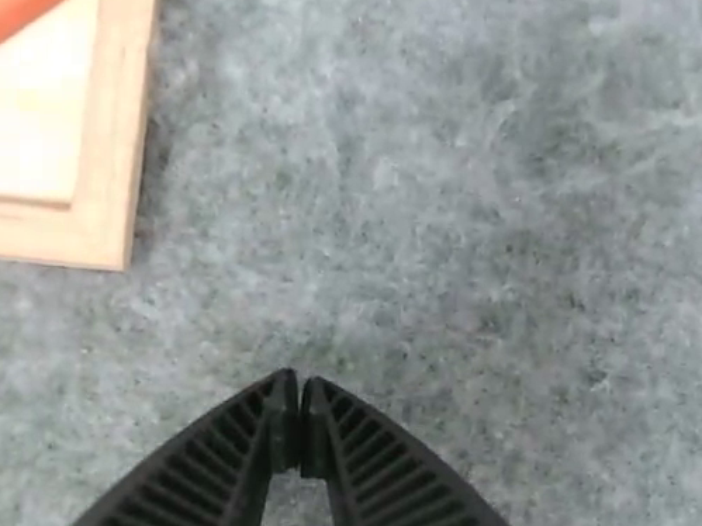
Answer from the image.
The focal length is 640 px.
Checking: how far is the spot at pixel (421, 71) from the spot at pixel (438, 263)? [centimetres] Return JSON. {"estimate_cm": 4.4}
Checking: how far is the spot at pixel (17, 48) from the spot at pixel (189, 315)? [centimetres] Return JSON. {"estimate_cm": 6.3}
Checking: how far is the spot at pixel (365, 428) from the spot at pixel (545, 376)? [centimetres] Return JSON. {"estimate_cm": 5.7}
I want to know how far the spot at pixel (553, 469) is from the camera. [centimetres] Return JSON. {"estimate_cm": 14.9}
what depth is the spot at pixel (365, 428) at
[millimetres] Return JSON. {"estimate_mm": 112}
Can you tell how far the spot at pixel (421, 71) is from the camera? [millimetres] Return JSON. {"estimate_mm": 148}
